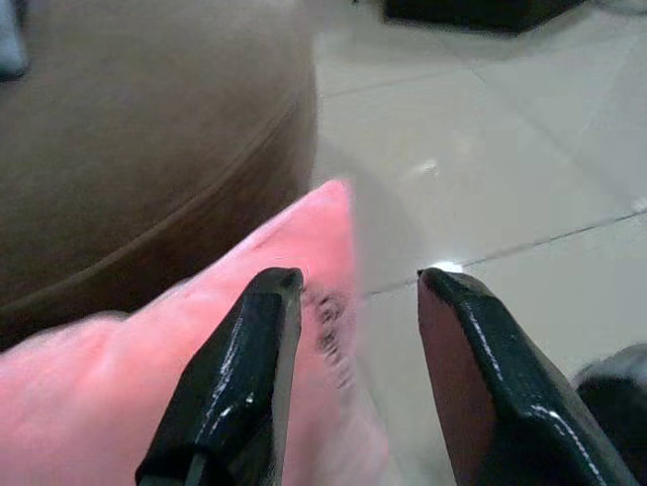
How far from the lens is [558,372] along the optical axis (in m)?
0.06

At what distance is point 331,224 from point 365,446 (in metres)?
0.23

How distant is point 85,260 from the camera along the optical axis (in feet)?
0.86

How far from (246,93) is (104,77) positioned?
107 millimetres

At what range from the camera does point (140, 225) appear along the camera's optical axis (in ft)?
0.91

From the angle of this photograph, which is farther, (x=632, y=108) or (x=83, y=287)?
(x=632, y=108)

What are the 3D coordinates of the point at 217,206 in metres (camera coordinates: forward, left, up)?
(0.320, 0.084, 0.029)

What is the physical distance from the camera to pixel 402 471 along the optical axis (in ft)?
1.57

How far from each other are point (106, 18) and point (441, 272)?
1.300 ft

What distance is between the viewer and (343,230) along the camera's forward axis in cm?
26.2

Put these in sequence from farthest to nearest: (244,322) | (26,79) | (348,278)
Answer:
(26,79) > (348,278) > (244,322)

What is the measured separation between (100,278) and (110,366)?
0.08 meters

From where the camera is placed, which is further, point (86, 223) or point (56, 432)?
point (86, 223)

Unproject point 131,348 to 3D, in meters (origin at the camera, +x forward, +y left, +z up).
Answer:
(0.211, 0.099, -0.054)

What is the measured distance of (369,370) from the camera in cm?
56.1

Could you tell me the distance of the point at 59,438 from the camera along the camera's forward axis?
18.8cm

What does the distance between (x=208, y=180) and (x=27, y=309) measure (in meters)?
0.14

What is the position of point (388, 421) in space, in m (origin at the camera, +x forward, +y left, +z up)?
(0.515, -0.078, -0.223)

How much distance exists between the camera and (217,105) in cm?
32.6

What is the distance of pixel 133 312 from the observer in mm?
290

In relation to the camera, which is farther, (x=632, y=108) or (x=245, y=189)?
(x=632, y=108)

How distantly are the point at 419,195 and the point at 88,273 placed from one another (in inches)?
24.54

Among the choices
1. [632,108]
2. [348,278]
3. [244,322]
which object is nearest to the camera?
[244,322]
